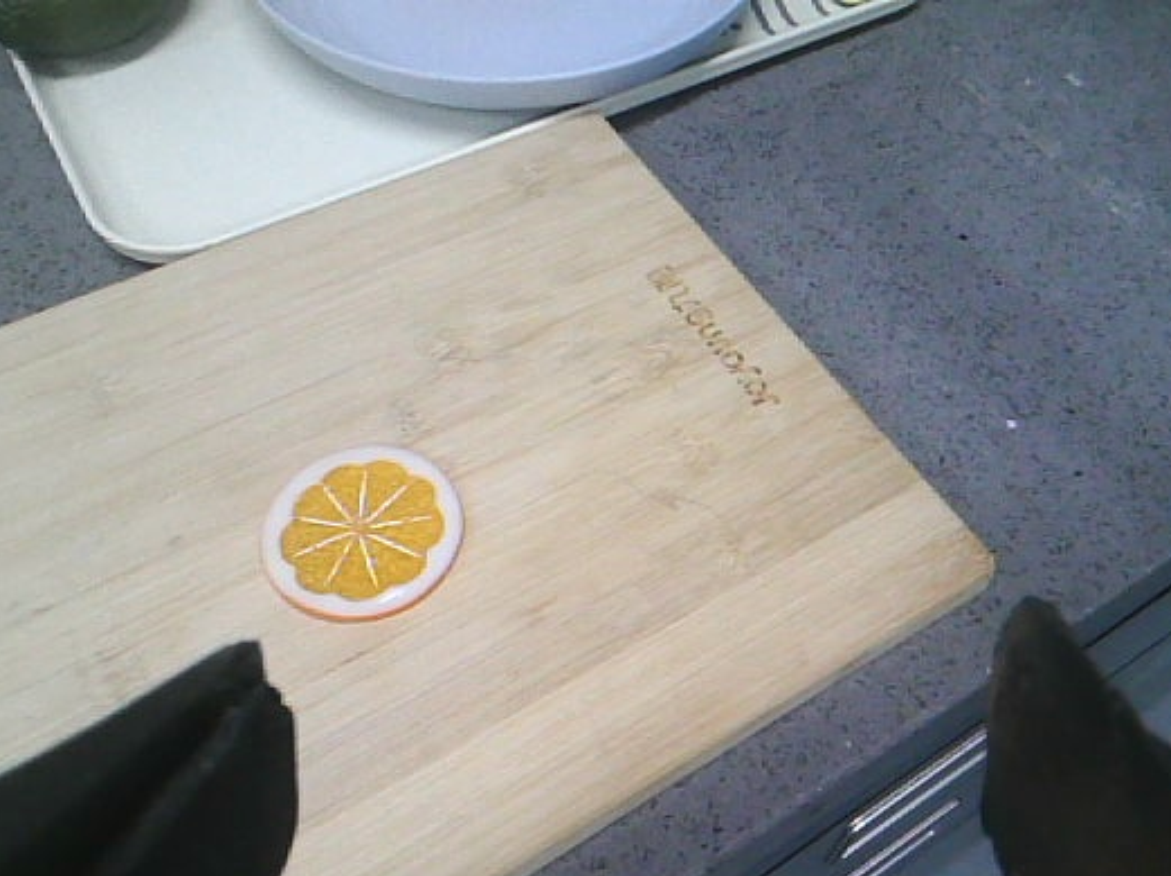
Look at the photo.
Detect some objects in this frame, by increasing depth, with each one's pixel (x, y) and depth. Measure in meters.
1. orange slice coaster: [360, 533], 0.323 m
2. white tray: [219, 129], 0.434 m

